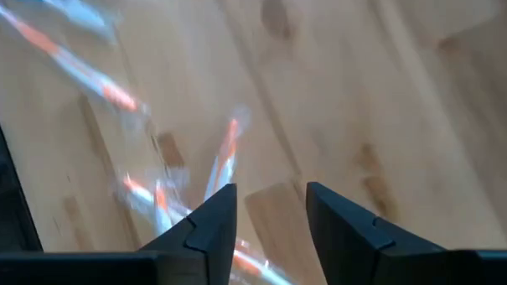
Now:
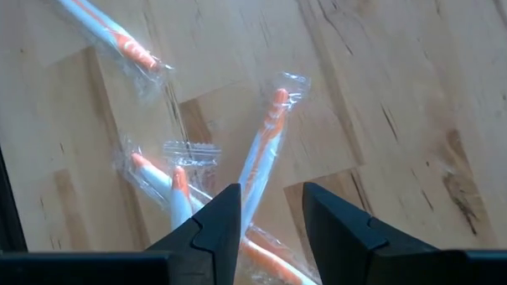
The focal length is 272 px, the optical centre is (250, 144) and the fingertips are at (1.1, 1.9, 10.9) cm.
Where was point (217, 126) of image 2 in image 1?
[187, 152]
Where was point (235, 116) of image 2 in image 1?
[200, 144]
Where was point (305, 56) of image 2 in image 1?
[249, 94]
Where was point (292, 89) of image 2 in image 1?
[240, 118]
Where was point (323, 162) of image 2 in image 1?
[269, 174]
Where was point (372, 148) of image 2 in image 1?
[306, 161]
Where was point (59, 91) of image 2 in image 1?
[62, 133]
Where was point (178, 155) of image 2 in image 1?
[159, 178]
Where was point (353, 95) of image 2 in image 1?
[287, 121]
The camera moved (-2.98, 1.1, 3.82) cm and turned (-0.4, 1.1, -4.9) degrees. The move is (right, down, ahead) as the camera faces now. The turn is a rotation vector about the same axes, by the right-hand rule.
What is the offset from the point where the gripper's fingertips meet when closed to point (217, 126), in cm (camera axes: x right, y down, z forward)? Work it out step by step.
Same point in image 1: (187, 152)
Lens distortion: small
Corrected for the turn = (187, 152) rotated by (0.4, -1.1, 4.9) degrees = (181, 144)
Parallax in x = 181 - 217 = -36 px
Pixels from centre = 181 - 250 = -69 px
Depth = (focal length * move right - pixels from centre * move ahead) / parallax = (272 * (-2.98) - (-69) * 3.82) / (-36) = (-810.56 - (-263.58)) / (-36) = -546.98 / (-36) = 15.2 cm
Right of the camera = (x - centre x) * depth / focal length = (217 - 250) * 15.2 / 272 = -1.8 cm
Down from the camera = (y - centre y) * depth / focal length = (126 - 144) * 15.2 / 272 = -1.0 cm
Offset = (right, down, depth) - fingertips = (-1.8, -1.0, 15.2) - (1.1, 1.9, 10.9) = (-2.9, -2.9, 4.3) cm
Between the fingers? no
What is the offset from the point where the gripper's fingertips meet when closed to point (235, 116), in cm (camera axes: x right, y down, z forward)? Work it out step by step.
Same point in image 1: (200, 144)
Lens distortion: small
Corrected for the turn = (200, 144) rotated by (0.4, -1.1, 4.9) degrees = (195, 138)
Parallax in x = 195 - 235 = -40 px
Pixels from centre = 195 - 250 = -55 px
Depth = (focal length * move right - pixels from centre * move ahead) / parallax = (272 * (-2.98) - (-55) * 3.82) / (-40) = (-810.56 - (-210.1)) / (-40) = -600.46 / (-40) = 15.0 cm
Right of the camera = (x - centre x) * depth / focal length = (235 - 250) * 15.0 / 272 = -0.8 cm
Down from the camera = (y - centre y) * depth / focal length = (116 - 144) * 15.0 / 272 = -1.5 cm
Offset = (right, down, depth) - fingertips = (-0.8, -1.5, 15.0) - (1.1, 1.9, 10.9) = (-1.9, -3.4, 4.1) cm
Between the fingers? no
